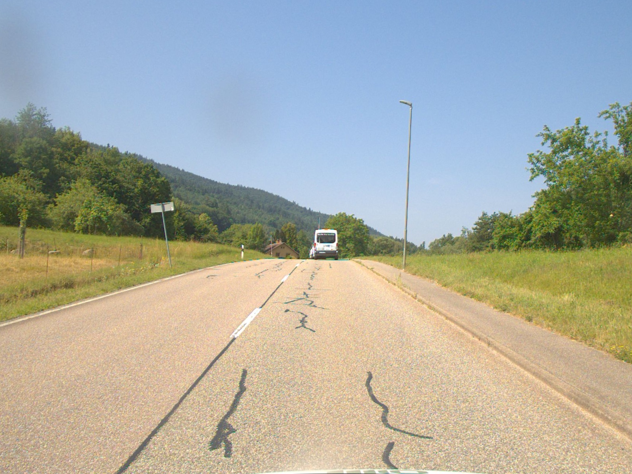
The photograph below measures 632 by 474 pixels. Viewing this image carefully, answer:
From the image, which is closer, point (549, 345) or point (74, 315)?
point (549, 345)

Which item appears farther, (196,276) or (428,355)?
(196,276)

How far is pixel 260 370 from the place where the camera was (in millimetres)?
7288

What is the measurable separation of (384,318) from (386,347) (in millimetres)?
3104

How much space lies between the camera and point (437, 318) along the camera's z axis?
39.7 ft

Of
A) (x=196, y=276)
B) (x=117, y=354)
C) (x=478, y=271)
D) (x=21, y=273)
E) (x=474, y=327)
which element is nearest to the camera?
(x=117, y=354)

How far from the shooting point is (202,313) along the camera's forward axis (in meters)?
12.6

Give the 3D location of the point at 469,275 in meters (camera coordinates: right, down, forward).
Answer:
(4.72, 1.14, 19.45)

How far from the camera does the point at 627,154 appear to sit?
26927 mm

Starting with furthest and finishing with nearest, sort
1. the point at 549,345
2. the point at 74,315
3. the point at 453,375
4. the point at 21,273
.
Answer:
the point at 21,273 > the point at 74,315 > the point at 549,345 > the point at 453,375

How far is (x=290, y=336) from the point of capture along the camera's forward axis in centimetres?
982

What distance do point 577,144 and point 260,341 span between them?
21.3 m

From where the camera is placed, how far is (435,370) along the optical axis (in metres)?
7.39

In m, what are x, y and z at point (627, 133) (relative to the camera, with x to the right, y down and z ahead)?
(13.02, -4.12, 26.09)

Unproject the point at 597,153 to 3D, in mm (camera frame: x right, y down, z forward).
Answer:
(12464, -3523, 27715)

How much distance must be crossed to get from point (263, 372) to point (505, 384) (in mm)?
2657

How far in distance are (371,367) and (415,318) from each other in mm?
4722

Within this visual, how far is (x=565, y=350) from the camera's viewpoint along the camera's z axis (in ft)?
27.5

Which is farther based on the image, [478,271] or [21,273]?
[478,271]

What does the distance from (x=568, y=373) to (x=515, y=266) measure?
11.9 metres

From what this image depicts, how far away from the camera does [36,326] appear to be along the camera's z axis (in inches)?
418

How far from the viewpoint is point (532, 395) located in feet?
20.9

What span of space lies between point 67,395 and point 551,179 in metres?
26.2
